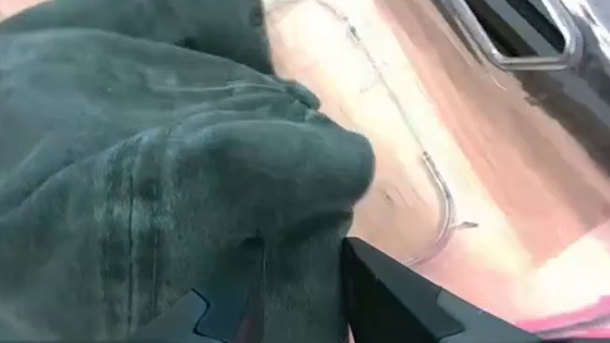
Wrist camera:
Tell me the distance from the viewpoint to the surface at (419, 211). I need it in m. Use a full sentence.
From the lens, the surface at (419, 211) is about 0.184 meters away.

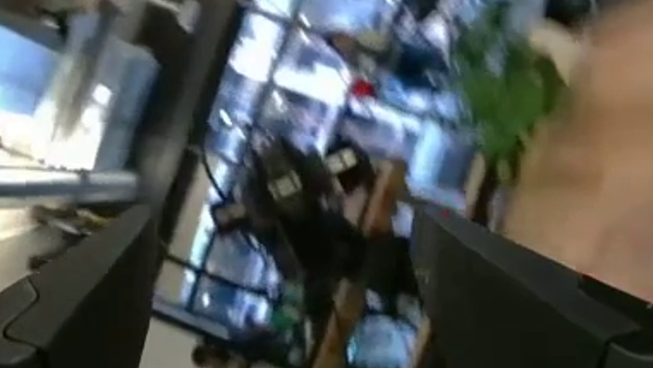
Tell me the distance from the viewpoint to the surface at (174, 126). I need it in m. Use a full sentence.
From the lens, the surface at (174, 126) is about 4.243 meters away.

